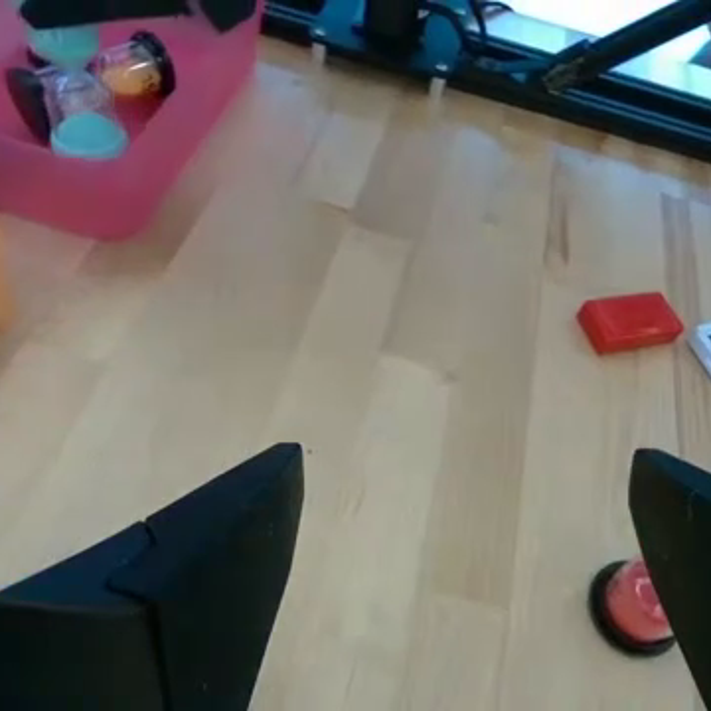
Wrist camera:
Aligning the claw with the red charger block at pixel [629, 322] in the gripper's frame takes 135 mm to the right and 63 mm down.
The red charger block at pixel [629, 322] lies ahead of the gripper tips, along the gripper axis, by 305 mm.
